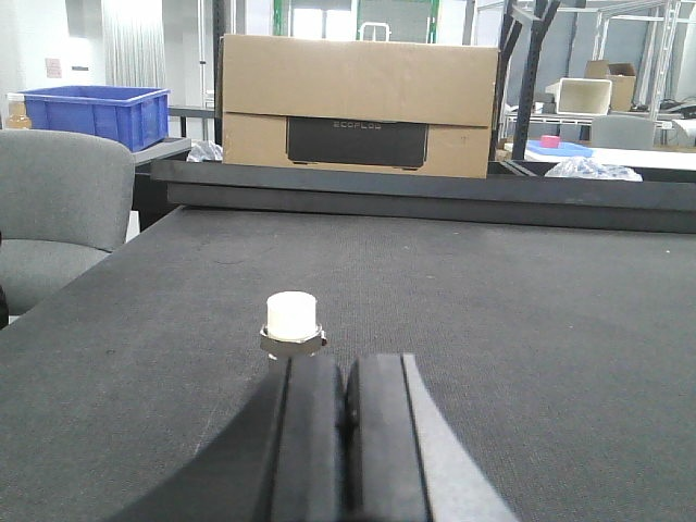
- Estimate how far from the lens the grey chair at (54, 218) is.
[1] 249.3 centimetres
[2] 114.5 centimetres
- 2
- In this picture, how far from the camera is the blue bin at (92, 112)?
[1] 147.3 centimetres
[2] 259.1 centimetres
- 1
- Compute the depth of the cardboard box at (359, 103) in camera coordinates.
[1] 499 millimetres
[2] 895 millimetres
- 2
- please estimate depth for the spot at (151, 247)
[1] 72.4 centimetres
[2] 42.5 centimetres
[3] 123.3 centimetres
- 1
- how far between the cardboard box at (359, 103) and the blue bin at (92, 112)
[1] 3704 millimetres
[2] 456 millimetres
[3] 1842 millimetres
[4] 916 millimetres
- 4
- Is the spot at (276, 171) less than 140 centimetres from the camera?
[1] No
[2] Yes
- 2
